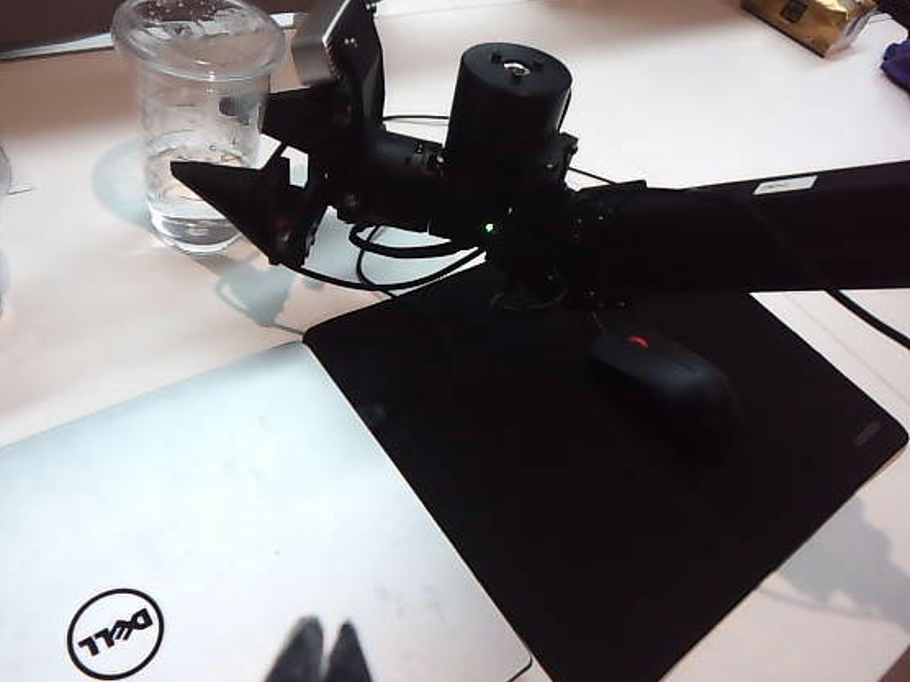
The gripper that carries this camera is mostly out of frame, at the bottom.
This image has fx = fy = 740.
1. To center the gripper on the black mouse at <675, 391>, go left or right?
right
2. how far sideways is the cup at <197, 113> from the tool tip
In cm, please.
11.1 cm to the left
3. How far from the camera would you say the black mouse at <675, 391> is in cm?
approx. 49.0 cm
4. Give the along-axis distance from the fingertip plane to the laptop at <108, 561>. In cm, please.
approx. 19.5 cm
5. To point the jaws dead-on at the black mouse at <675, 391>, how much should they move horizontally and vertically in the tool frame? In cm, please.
18.7 cm to the right / 18.1 cm down
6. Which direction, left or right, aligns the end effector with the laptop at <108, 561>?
left
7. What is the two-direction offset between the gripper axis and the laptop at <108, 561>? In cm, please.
13.1 cm to the left / 17.9 cm down
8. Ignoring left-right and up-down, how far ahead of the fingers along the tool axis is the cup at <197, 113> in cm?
approx. 37.4 cm
